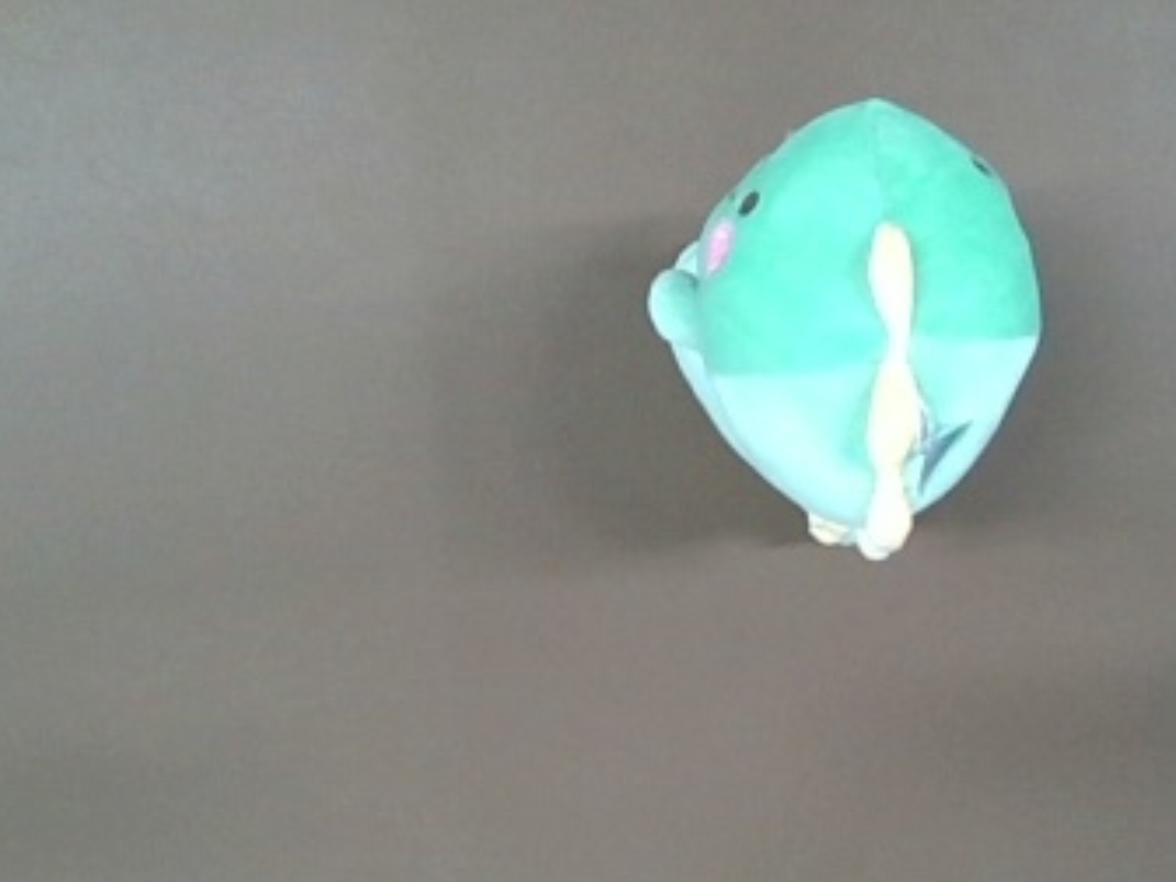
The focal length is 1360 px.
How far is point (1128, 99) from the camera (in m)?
0.536
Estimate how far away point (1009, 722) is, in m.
0.570
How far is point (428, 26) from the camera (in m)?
0.536
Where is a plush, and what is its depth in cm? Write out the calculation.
Pixel: (845, 316)
Edge pixels: (740, 454), (989, 170)
Span in pixels = sqrt((989 - 740)^2 + (454 - 170)^2) = 378 px
Real span: about 11.2 cm
Distance = focal length * real span / span in pixels = 1360 * 11.2 / 378 = 40.3 cm
